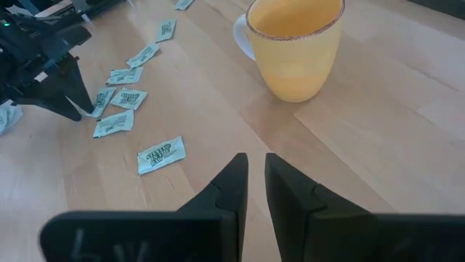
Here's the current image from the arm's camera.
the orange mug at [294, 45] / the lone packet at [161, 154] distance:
19.3cm
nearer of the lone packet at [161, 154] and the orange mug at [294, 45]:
the orange mug
